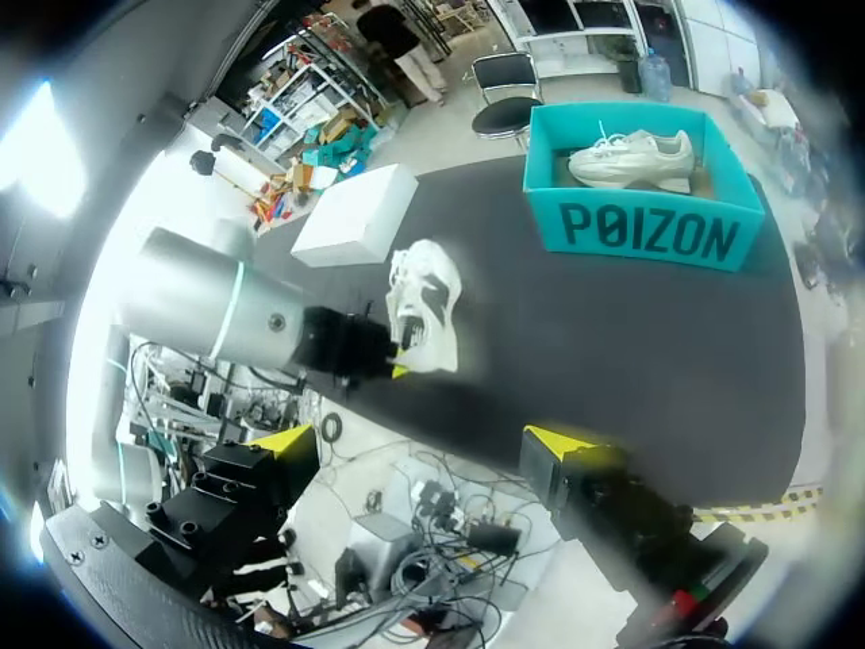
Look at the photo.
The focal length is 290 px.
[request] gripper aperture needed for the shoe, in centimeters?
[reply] 11.8 cm.
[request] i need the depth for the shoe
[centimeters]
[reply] 46.8 cm.
